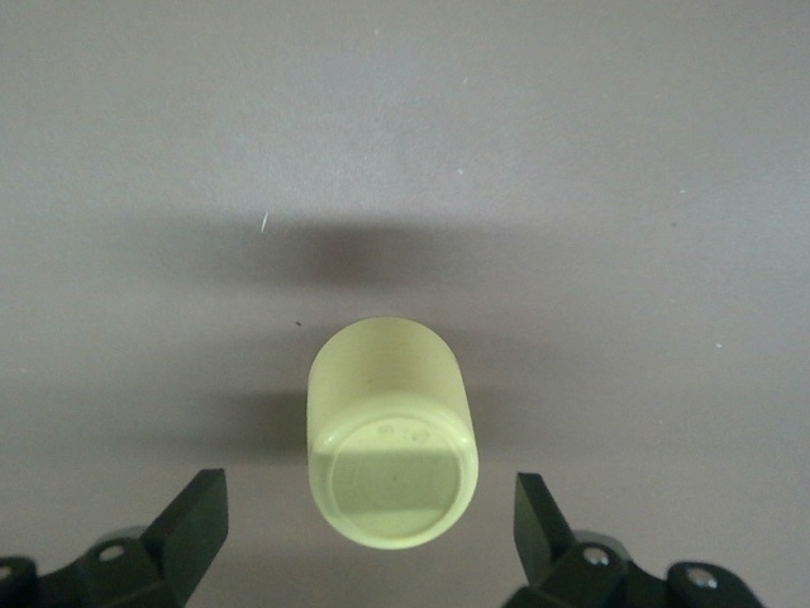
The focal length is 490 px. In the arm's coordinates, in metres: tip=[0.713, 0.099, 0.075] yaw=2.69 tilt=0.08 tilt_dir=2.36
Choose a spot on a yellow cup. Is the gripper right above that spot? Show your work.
Yellow cup: pixel (389, 432)
Spot straight below the gripper: (375, 484)
Error right in the picture ≈ 0.004 m
Error up in the picture ≈ 0.021 m
Picture right, in the arm's axes = (cos(yaw), sin(yaw)) = (cos(2.69), sin(2.69)) = (-0.900, 0.436)
Picture up, in the arm's axes = (-sin(yaw), cos(yaw)) = (-0.436, -0.900)
Move = error right * picture right + error up * picture up = 0.004 * (-0.900, 0.436) + 0.021 * (-0.436, -0.900) = (-0.013, -0.017) m
New position = tip + move = (0.713, 0.099) + (-0.013, -0.017) = (0.700, 0.082) m
Distance to move = sqrt((-0.013)^2 + (-0.017)^2) = 0.021 m
Lined up (within 0.02 m)? 0.021 >= 0.02, so no
